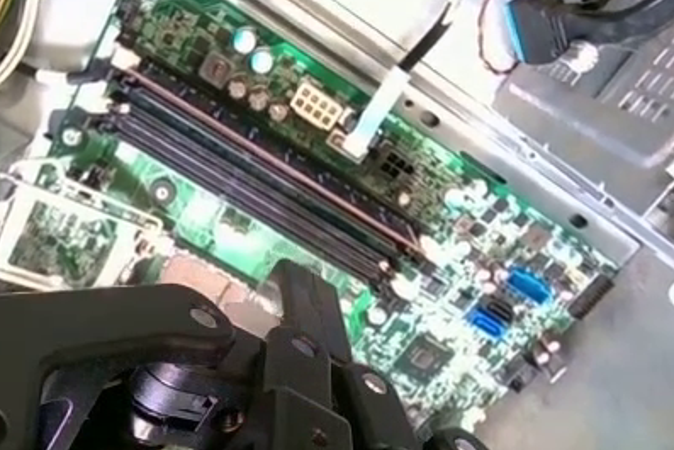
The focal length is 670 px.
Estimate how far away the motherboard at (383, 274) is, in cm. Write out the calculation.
Actual size ≈ 24.6 cm
Opposite edges: (68, 110), (565, 369)
Size in pixels = √((565 − 68)² + (369 − 110)²) = 560 px
Depth = focal length × actual size / size in pixels = 670 × 24.6 / 560 = 29.4 cm
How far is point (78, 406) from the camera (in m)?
0.10
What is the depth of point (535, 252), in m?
0.30
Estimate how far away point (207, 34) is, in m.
0.26
